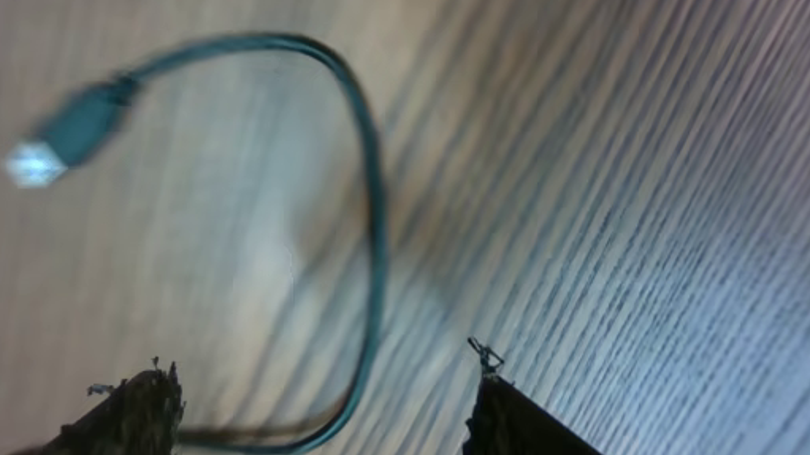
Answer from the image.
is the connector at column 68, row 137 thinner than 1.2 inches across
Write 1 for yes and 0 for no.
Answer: 1
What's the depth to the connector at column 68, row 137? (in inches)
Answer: about 6.5 inches
